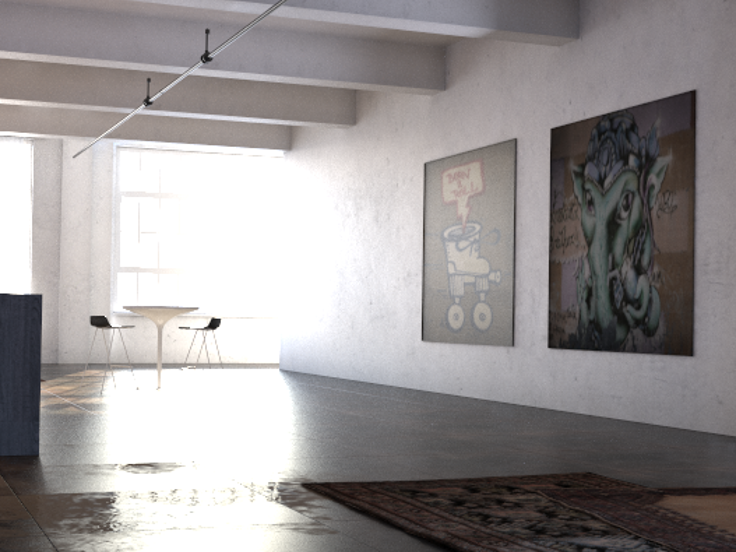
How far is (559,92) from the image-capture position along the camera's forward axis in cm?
1184

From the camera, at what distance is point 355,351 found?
16.7m

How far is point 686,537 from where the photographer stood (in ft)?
15.4

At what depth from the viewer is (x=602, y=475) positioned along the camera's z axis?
21.9 feet

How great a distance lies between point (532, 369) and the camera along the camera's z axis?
1215 cm

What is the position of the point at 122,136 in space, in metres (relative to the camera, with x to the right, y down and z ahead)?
(-3.69, -2.09, 18.60)

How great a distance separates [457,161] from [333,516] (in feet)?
29.5

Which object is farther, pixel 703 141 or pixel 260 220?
pixel 260 220

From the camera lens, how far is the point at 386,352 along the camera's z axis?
15679 mm

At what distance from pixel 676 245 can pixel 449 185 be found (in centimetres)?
441

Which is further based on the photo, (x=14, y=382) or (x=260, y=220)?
(x=260, y=220)

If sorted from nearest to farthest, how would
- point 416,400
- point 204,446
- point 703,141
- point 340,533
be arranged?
1. point 340,533
2. point 204,446
3. point 703,141
4. point 416,400

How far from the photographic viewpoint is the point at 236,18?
1304 cm

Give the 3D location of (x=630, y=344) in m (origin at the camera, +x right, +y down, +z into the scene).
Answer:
(2.25, 0.59, 10.58)

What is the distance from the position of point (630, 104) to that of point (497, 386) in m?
3.51

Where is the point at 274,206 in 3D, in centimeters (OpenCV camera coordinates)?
(-171, -127, 2262)

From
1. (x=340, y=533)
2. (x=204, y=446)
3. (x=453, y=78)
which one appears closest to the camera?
(x=340, y=533)

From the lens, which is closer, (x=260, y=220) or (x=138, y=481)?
(x=138, y=481)

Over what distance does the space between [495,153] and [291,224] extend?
6.94 m

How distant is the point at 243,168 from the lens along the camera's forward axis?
22428 mm

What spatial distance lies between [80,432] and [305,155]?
1058 centimetres

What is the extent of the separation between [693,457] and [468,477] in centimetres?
188

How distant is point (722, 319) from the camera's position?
944 cm
